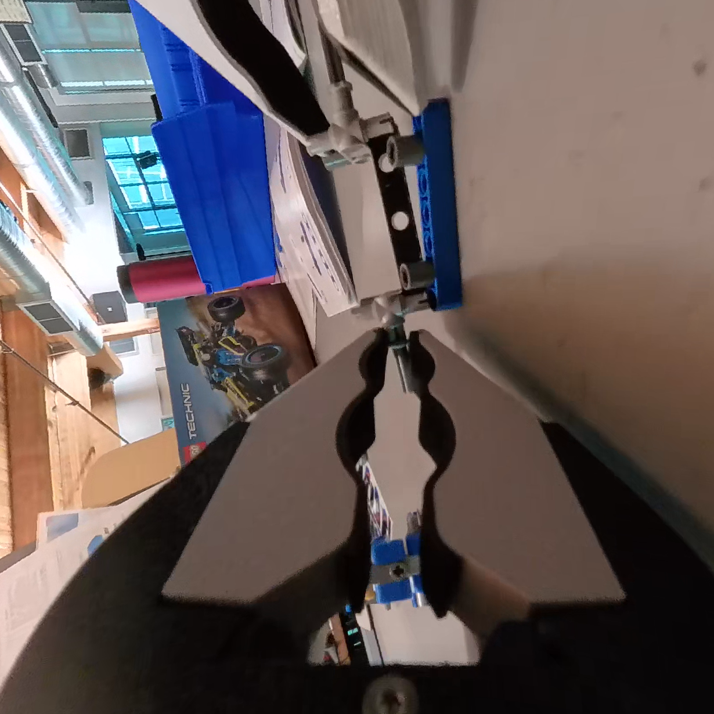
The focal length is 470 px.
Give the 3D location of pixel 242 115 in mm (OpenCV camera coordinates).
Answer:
(-102, -227, 476)

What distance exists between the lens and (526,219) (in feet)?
0.328

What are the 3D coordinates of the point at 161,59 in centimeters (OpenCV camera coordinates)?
(-22.4, -35.2, 61.0)

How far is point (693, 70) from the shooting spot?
5.9cm

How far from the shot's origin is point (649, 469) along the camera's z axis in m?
0.077

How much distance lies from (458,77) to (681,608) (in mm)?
119

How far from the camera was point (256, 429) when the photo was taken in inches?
3.79

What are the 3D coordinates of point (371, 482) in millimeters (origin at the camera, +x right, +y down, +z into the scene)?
(15, 95, 338)

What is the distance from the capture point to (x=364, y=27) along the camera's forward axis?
101 mm

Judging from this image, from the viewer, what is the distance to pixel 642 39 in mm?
66

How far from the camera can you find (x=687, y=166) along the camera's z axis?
62mm

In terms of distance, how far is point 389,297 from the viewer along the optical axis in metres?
0.138

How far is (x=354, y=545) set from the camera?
71 mm
